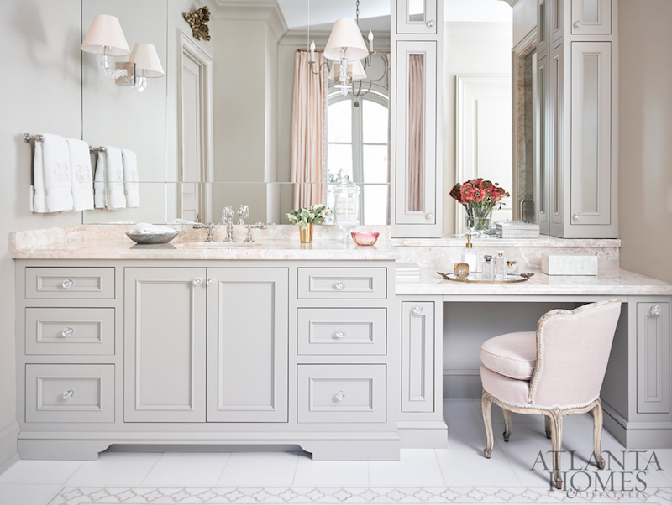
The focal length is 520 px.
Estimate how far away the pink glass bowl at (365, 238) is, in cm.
258.2
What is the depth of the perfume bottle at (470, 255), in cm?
276.0
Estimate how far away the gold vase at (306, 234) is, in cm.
270.1
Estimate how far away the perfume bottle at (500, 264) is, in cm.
267.4
